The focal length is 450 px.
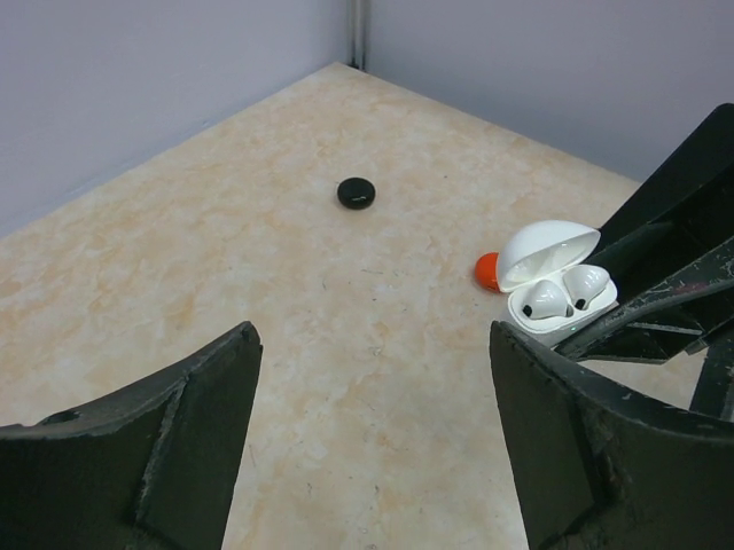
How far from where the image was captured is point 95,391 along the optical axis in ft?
1.32

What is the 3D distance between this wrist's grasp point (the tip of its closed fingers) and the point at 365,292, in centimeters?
33.6

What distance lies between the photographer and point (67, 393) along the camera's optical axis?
15.71 inches

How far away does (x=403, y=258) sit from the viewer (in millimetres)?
519

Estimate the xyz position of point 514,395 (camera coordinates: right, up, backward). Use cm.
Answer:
(3.8, -3.3, -12.1)

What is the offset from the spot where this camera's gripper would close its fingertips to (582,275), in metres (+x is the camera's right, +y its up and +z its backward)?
(0.077, 0.019, -0.017)

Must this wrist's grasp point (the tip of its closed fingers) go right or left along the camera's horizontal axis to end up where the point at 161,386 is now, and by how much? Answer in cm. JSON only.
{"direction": "left", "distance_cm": 4.4}

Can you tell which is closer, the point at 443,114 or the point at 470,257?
the point at 470,257

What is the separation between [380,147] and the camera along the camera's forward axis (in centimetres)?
66.2

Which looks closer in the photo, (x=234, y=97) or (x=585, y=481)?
(x=585, y=481)

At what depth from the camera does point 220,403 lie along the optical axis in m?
0.11

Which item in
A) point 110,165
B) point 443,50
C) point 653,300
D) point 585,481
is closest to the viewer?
point 585,481

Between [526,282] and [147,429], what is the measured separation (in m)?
0.14

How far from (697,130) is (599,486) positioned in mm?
175

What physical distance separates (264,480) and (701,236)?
33.7cm

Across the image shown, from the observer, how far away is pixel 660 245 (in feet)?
0.69

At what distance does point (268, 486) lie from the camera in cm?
35.5

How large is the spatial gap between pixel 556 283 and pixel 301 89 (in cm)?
70.4

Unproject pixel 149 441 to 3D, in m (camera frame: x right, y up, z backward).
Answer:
(-0.039, -0.029, -0.078)

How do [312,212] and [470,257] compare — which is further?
[312,212]

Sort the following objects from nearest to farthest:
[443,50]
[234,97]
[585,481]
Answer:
[585,481], [234,97], [443,50]

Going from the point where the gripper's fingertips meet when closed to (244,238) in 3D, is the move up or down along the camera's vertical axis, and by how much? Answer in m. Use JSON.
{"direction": "up", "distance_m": 0.063}

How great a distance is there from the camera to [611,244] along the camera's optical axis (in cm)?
19.0

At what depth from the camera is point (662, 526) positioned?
0.206ft

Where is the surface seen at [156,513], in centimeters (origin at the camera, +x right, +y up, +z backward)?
(-3.9, -4.3, -8.0)

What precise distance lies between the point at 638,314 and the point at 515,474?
9.2cm

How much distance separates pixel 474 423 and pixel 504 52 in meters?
0.57
